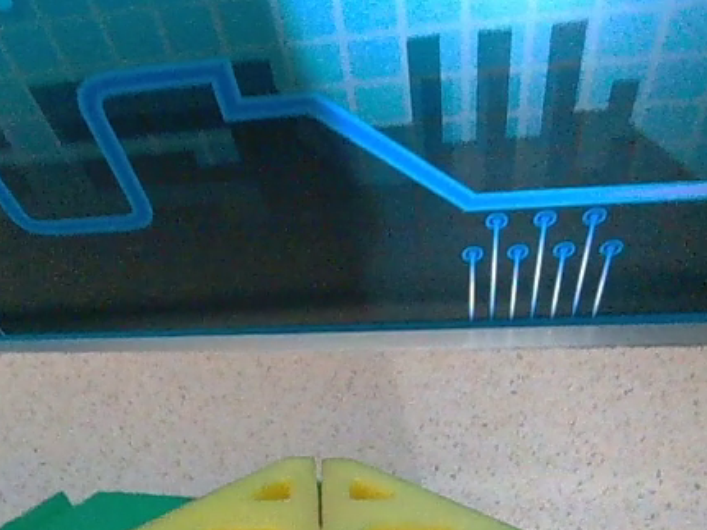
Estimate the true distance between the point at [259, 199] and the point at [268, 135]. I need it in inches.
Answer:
~2.6 inches
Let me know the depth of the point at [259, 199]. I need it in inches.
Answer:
~20.0 inches
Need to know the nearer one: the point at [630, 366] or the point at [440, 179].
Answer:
the point at [440, 179]
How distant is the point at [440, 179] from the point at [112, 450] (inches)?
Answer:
~14.7 inches
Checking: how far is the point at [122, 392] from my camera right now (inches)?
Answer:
~23.8 inches
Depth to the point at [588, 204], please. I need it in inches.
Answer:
~19.5 inches
